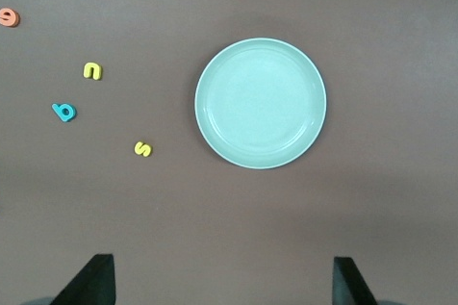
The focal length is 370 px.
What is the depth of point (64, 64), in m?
0.566
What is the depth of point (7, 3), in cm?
54.7
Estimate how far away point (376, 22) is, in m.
0.571
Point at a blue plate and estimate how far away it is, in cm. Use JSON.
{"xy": [261, 93], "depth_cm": 57.8}
